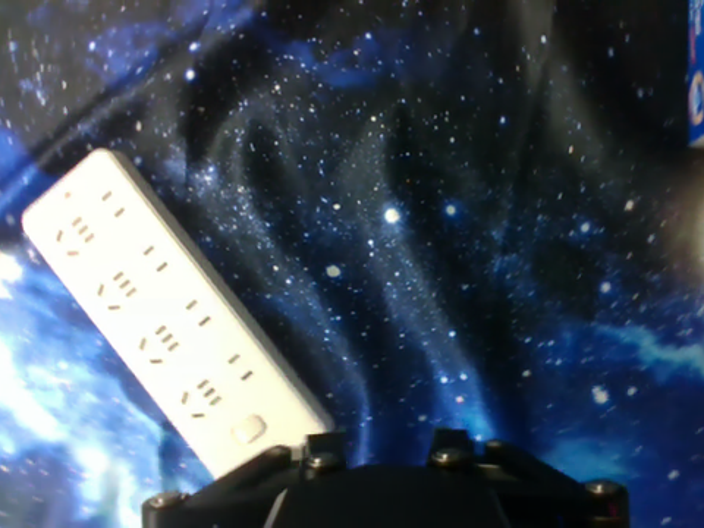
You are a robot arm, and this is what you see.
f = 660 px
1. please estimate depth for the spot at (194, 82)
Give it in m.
It's roughly 0.43 m from the lens.
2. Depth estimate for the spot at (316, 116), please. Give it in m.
It's about 0.42 m away.
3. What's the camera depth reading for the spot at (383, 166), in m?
Estimated at 0.41 m.
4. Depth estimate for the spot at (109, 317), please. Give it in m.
About 0.42 m.
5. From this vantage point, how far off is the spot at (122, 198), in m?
The camera is 0.42 m from the spot at (122, 198).
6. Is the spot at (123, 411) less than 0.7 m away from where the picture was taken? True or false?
true
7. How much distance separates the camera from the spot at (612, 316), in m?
Estimated at 0.40 m.
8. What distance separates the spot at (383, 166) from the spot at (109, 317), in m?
0.19 m
